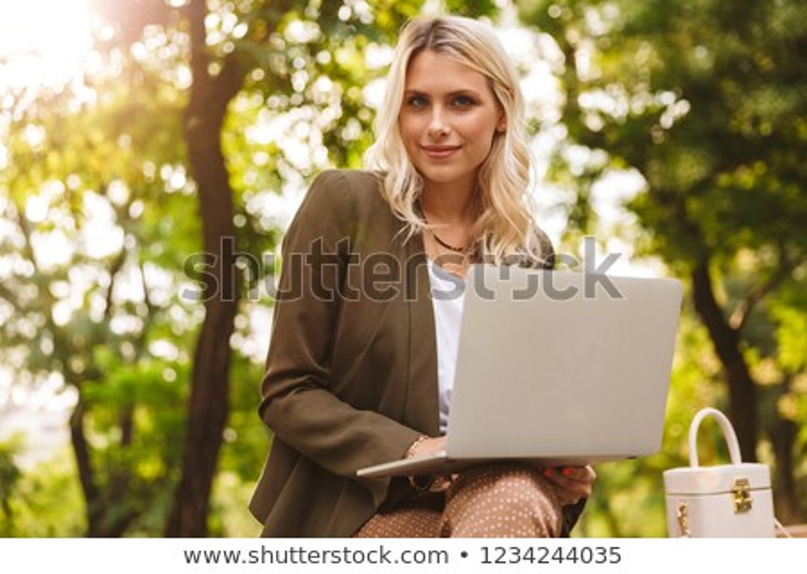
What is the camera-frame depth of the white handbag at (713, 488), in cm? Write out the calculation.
Opposite edges: (716, 408), (716, 537)
Physical size parallel to the image plane ≈ 28.2 cm
Apparent size = 537 − 408 = 129 px
Focal length ≈ 1190 px
Depth = focal length × physical size ÷ apparent size = 1190 × 28.2 ÷ 129 = 260.1 cm
